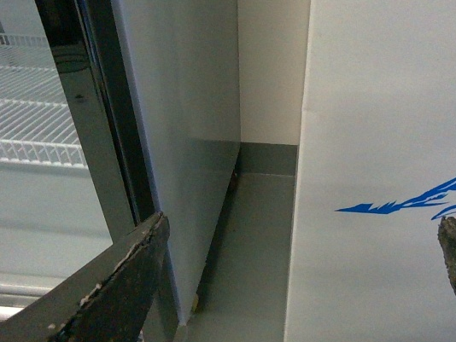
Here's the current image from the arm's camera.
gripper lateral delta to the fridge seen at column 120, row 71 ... 0.133 m to the left
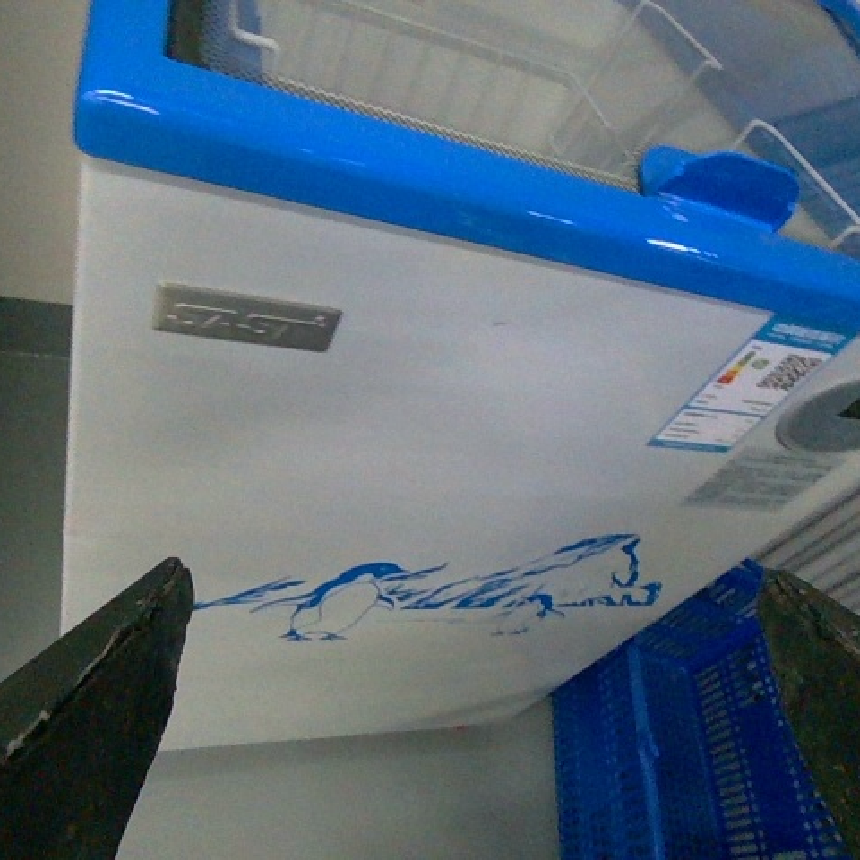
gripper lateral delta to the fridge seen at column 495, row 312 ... 0.027 m to the right
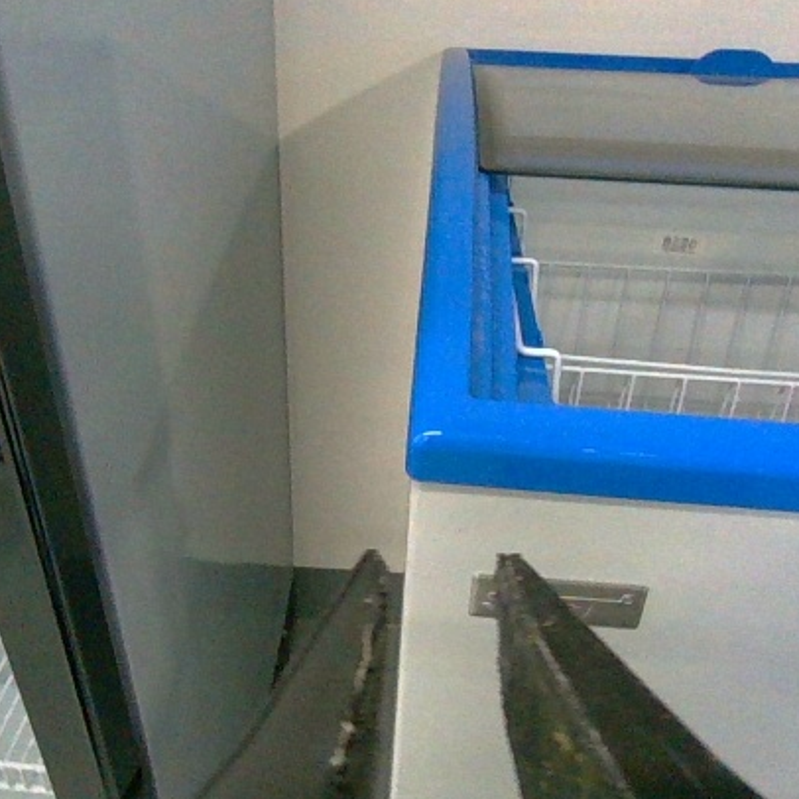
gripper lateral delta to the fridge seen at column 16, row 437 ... 0.149 m to the left
